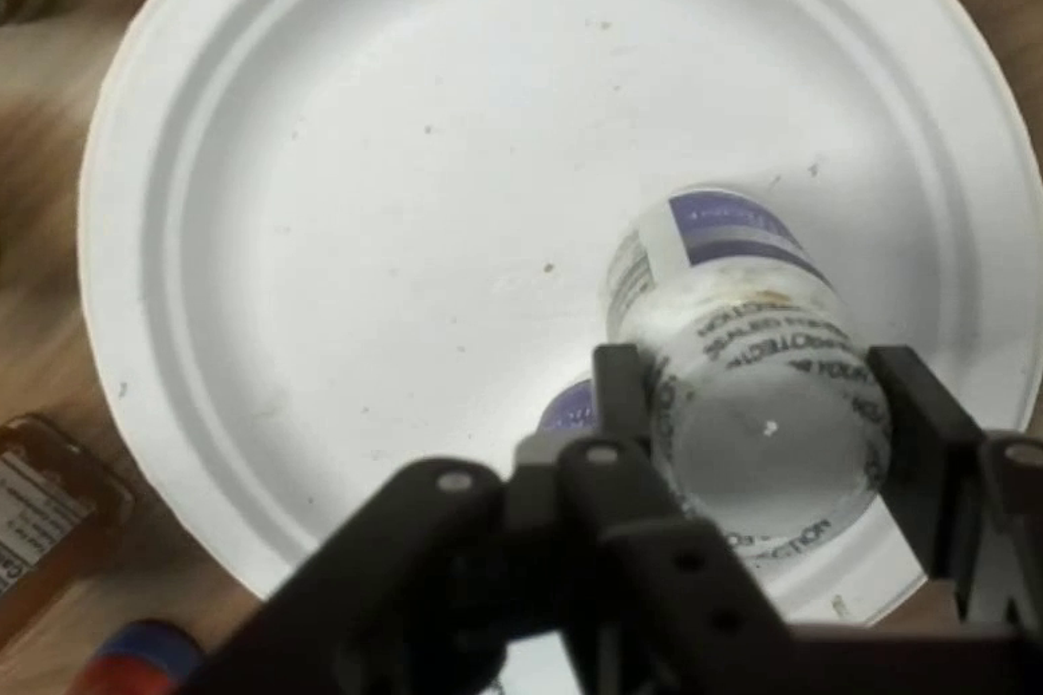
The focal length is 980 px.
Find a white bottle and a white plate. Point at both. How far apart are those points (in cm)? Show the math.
White bottle: at (726, 305), depth ≈ 16.2 cm
White plate: at (548, 11), depth ≈ 21.6 cm
Difference in the image plane ≈ 7.0 cm
Depth difference = 21.6 - 16.2 = 5.4 cm
Straight-line distance = √(difference in the image plane² + depth difference²) = √(7.0² + 5.4²) = 8.8 cm
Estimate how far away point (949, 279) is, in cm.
21.3
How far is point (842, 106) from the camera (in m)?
0.210
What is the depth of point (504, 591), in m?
0.116
